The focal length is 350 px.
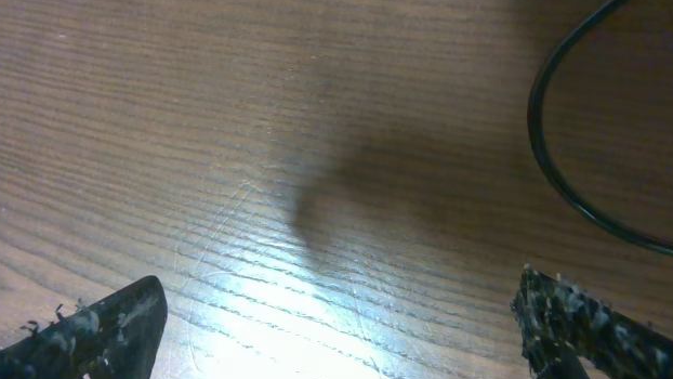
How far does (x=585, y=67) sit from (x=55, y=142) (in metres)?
0.24

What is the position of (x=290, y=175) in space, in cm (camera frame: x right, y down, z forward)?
(-2.0, -0.6, 15.1)

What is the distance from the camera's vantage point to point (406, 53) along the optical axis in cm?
14.3

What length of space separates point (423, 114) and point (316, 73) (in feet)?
0.16

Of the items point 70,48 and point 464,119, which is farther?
point 70,48

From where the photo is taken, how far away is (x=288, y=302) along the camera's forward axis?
151 mm

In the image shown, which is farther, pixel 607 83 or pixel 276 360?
pixel 276 360

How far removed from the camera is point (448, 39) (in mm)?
140

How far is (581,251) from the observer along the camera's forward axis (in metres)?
0.13

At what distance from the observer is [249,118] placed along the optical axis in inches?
6.07

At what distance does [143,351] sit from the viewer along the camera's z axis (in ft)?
0.28

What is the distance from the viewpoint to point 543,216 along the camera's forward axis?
0.439 feet

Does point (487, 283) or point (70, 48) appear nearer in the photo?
point (487, 283)

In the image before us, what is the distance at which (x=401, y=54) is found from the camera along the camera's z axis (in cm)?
14.3

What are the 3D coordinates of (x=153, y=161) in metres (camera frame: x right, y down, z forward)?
(-0.086, -0.013, 0.162)

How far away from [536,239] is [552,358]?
0.203ft

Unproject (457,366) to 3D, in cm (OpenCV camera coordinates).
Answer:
(4.8, 7.0, 13.9)

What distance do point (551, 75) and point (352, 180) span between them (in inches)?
3.40

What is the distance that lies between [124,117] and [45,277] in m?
0.09

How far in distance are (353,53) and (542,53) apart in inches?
2.89

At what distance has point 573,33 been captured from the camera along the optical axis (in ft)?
0.43
